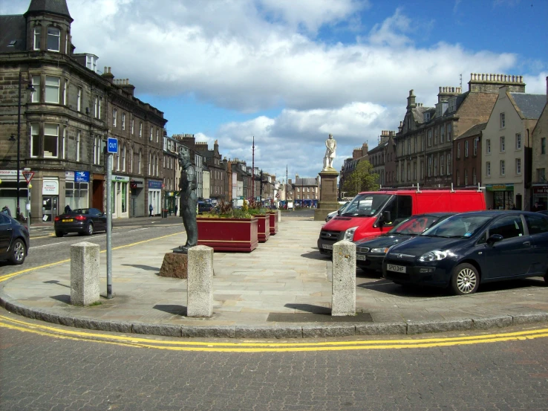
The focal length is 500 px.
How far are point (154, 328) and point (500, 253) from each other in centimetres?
640

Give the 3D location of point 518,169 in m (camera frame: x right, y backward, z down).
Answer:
(21.76, -44.44, -3.24)

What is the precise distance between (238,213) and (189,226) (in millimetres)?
4966

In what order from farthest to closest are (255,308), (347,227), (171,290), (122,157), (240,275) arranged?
(122,157) > (347,227) > (240,275) > (171,290) > (255,308)

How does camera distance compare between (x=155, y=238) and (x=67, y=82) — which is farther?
(x=67, y=82)

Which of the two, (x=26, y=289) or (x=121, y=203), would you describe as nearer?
(x=26, y=289)

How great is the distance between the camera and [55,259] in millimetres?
14922

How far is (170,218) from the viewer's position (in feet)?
172

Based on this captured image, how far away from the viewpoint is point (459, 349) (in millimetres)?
5988

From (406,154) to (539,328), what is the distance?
7103 cm

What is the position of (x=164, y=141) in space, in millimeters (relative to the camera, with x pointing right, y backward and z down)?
(-14456, -65938, -8429)

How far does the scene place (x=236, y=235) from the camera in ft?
51.8

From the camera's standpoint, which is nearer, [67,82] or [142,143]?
[67,82]

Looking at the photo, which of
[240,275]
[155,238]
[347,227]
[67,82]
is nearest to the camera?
[240,275]

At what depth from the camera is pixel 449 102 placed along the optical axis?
2360 inches

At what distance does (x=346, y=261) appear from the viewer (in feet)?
23.9

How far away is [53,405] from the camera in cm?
439

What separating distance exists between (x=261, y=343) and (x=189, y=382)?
150 centimetres

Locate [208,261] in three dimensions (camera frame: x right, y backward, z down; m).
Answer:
(-0.95, -7.22, 0.82)

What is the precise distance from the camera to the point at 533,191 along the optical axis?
4238cm

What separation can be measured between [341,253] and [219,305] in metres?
2.26

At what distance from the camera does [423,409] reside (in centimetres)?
429

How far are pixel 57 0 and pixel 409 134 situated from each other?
51278mm
